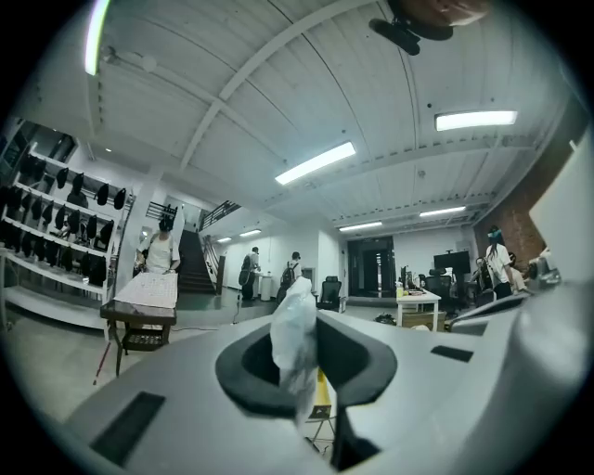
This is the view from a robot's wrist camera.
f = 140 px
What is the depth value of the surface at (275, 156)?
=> roughly 199.6 centimeters
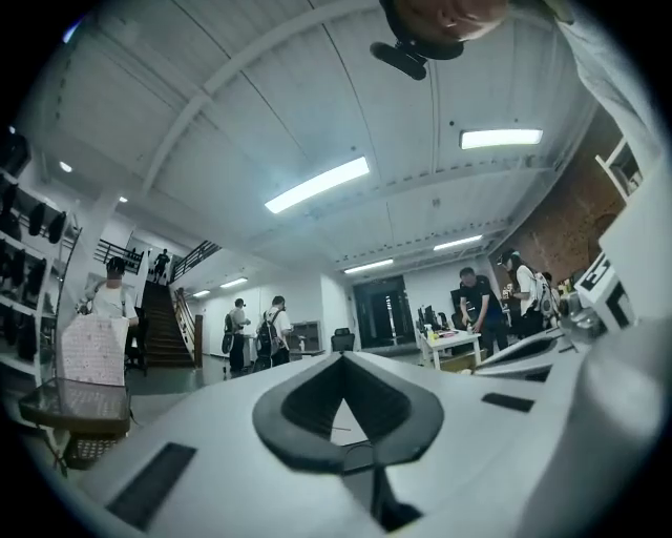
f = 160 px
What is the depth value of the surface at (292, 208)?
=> roughly 222.4 centimeters
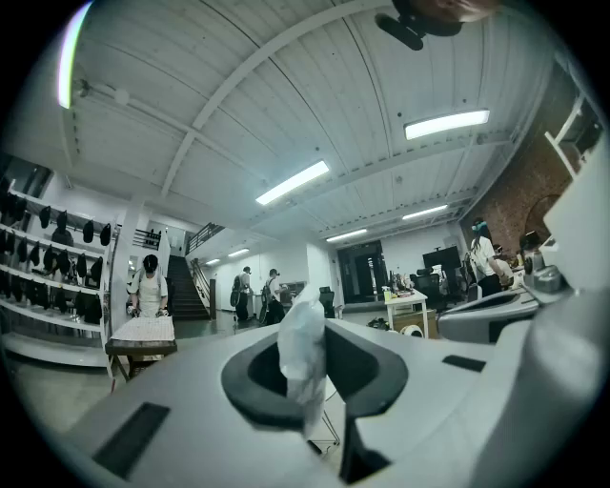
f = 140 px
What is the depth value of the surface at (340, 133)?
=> roughly 150.4 centimeters
